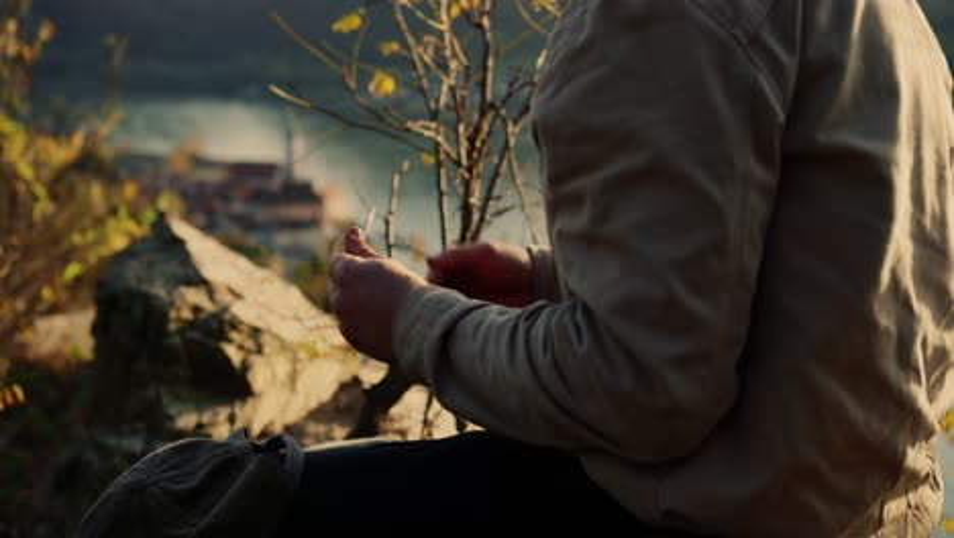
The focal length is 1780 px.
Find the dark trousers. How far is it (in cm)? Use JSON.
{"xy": [451, 490], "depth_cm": 139.3}
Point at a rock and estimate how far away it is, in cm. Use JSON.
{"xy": [208, 341], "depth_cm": 231.8}
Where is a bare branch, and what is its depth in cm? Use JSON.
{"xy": [394, 206], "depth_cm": 224.7}
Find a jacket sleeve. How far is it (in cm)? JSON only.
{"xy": [545, 274], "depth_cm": 155.8}
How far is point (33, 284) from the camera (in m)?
3.189
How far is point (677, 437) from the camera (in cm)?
125.4
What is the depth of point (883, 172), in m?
1.270
